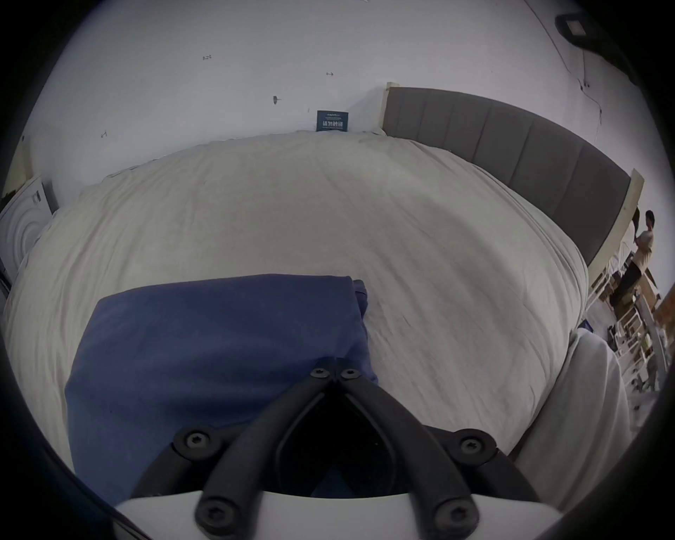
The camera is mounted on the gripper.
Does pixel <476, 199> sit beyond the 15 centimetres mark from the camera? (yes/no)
yes

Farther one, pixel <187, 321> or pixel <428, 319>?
pixel <428, 319>

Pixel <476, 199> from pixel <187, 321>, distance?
about 51.4 centimetres

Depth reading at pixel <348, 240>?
about 21.4 centimetres

